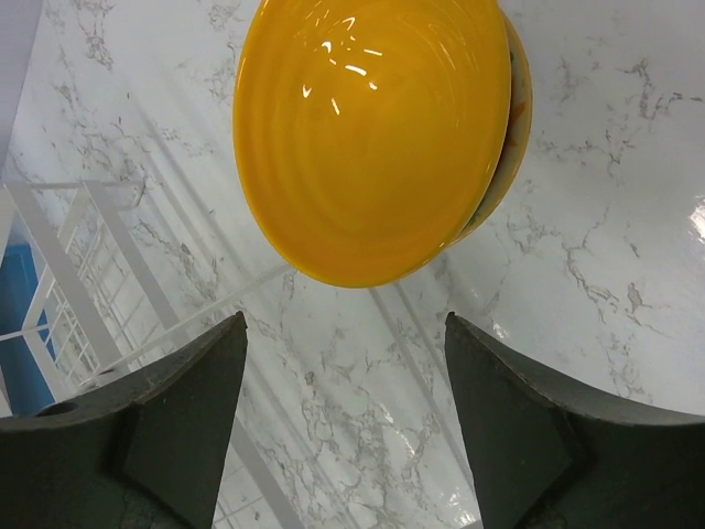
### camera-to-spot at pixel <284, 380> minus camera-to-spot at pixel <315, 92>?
Roughly 15.9 centimetres

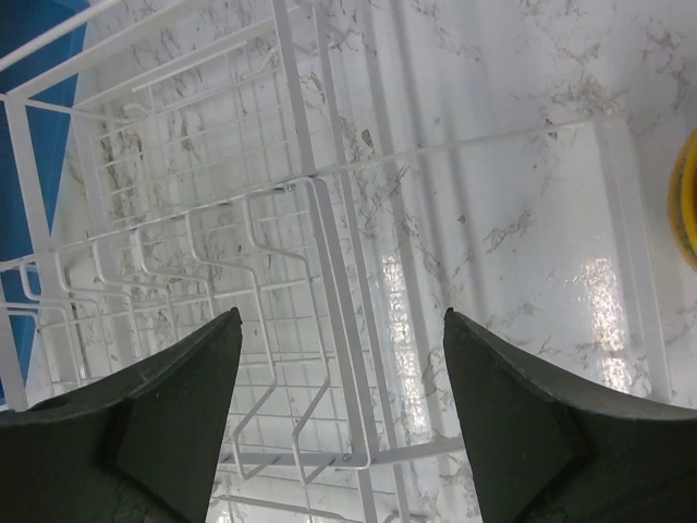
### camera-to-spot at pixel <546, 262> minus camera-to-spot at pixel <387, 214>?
Roughly -4.3 centimetres

